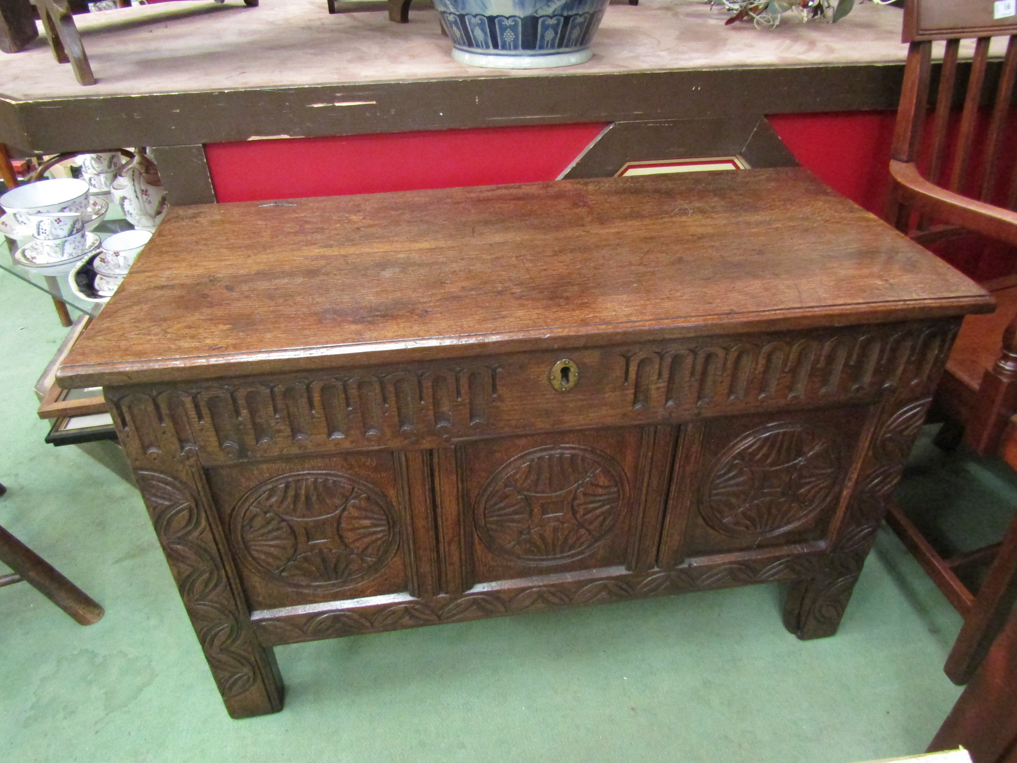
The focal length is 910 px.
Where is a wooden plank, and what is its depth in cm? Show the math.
Position in the image: (499, 274)
Edges: (87, 332), (969, 282)
Span in the image = √((969 - 87)² + (332 - 282)²) = 883 px
Real span ≈ 109.9 cm
Depth = focal length · real span / span in the image = 910 · 109.9 / 883 = 113.3 cm
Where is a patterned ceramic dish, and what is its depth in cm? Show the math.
Position in the image: (57, 267)
Edges: (14, 261), (98, 249)
Span in the image = √((98 - 14)² + (261 - 249)²) = 85 px
Real span ≈ 13.7 cm
Depth = focal length · real span / span in the image = 910 · 13.7 / 85 = 146.7 cm
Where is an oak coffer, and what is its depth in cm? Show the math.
Position in the image: (515, 404)
Edges: (123, 439), (942, 361)
Span in the image = √((942 - 123)² + (439 - 361)²) = 823 px
Real span ≈ 104.3 cm
Depth = focal length · real span / span in the image = 910 · 104.3 / 823 = 115.3 cm
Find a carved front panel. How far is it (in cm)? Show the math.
Position in the image: (529, 393)
Edges: (120, 429), (944, 356)
Span in the image = √((944 - 120)² + (429 - 356)²) = 827 px
Real span ≈ 98.5 cm
Depth = focal length · real span / span in the image = 910 · 98.5 / 827 = 108.4 cm
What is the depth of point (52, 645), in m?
1.462
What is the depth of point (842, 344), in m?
1.109
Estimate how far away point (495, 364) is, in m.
1.054
